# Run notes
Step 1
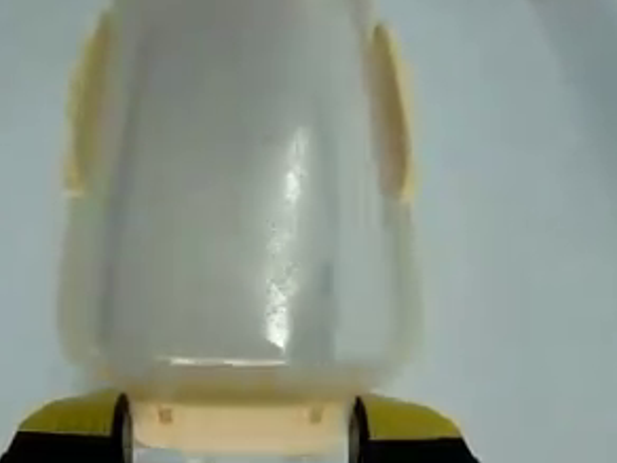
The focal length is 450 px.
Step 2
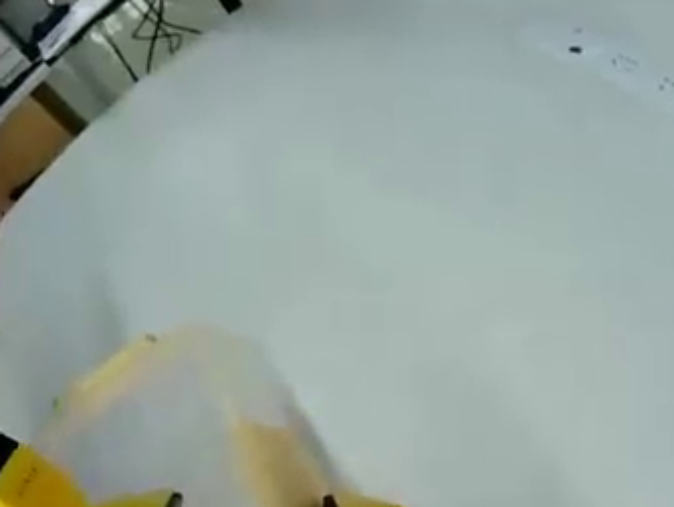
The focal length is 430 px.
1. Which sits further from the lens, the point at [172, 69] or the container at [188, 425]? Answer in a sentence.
Ranking the container at [188, 425] and the point at [172, 69] by depth, the farther comes out as the point at [172, 69].
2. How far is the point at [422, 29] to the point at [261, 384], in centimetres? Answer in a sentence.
Measured point to point, the point at [422, 29] and the point at [261, 384] are 34.1 cm apart.
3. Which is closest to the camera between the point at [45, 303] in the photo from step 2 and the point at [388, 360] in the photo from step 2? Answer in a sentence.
In the depth comparison of the point at [45, 303] in the photo from step 2 and the point at [388, 360] in the photo from step 2, the closer one is the point at [388, 360] in the photo from step 2.
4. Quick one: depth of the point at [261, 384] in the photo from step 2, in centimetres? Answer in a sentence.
The point at [261, 384] in the photo from step 2 has a depth from the camera of 21.2 cm.
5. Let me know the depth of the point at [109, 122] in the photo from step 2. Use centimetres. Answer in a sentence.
The camera sees the point at [109, 122] in the photo from step 2 at a depth of 51.9 cm.
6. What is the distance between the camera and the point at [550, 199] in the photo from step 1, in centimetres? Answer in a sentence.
The distance between the lens and the point at [550, 199] in the photo from step 1 is 28.2 cm.
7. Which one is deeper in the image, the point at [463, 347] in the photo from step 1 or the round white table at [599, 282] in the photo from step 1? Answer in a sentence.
Between the round white table at [599, 282] in the photo from step 1 and the point at [463, 347] in the photo from step 1, the greater distance from the camera belongs to the round white table at [599, 282] in the photo from step 1.
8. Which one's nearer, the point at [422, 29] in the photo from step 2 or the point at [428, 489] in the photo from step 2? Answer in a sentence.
For the point at [422, 29] in the photo from step 2 versus the point at [428, 489] in the photo from step 2, closer to the camera is the point at [428, 489] in the photo from step 2.
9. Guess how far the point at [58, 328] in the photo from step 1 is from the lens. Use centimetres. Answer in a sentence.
The camera is separated from the point at [58, 328] in the photo from step 1 by 18.4 cm.
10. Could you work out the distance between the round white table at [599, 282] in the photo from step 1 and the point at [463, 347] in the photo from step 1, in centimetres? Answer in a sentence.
The 3D distance between the round white table at [599, 282] in the photo from step 1 and the point at [463, 347] in the photo from step 1 comes to 13.5 cm.
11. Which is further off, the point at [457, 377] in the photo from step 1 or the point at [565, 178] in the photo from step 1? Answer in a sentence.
Comparing how far the point at [457, 377] in the photo from step 1 and the point at [565, 178] in the photo from step 1 are from the camera, the farther is the point at [565, 178] in the photo from step 1.
